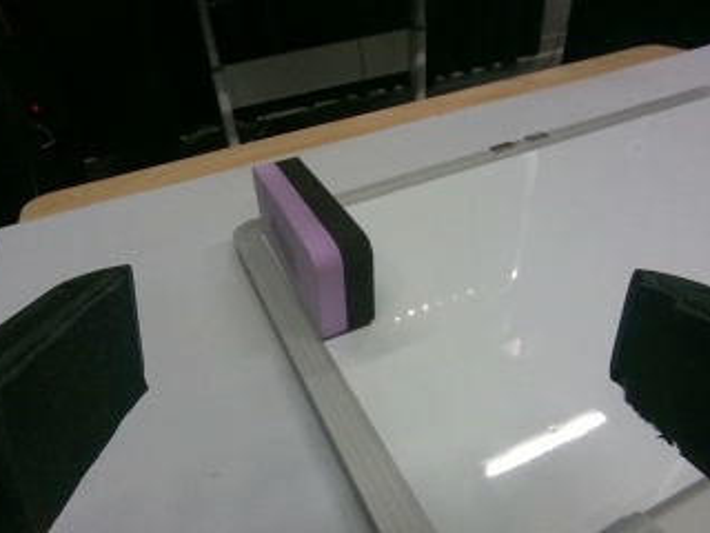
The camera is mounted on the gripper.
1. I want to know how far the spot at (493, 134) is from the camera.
About 42.3 cm
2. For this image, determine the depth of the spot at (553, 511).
About 16.6 cm
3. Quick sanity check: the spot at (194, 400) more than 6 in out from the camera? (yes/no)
Yes
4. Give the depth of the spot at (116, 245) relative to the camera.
About 33.1 cm
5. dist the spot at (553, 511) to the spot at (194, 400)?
About 15.4 cm
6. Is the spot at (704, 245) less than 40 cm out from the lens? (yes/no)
Yes
